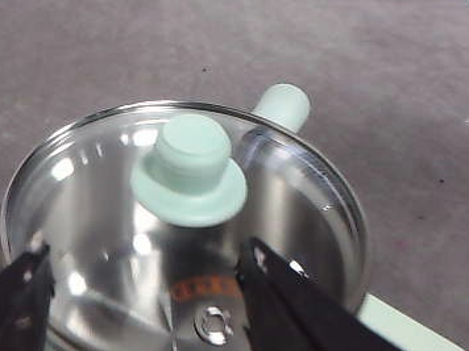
Q1. If the camera were rotated 180 degrees about its viewing axis, would the pot handle at x=283, y=105 appear to the left of the gripper?
A1. yes

Q2. Which way, left or right, would the lid at x=142, y=195 travel in the picture if someone kicked it straight away from the pot handle at x=283, y=105?
A2. left

Q3. Reading the image from its top edge downward, does the pot handle at x=283, y=105 come after the lid at x=142, y=195?
A3. no

Q4. A robot ignoring depth compares the image sizes of the pot handle at x=283, y=105 and the lid at x=142, y=195. Would it overestimate or underestimate the true size of the lid at x=142, y=195 relative to the pot handle at x=283, y=105?
A4. overestimate

Q5. If the pot handle at x=283, y=105 were perfectly sharp in this shot, would any blur on the lid at x=142, y=195 come from it being in front of the focus or behind the focus?
A5. in front of the focus

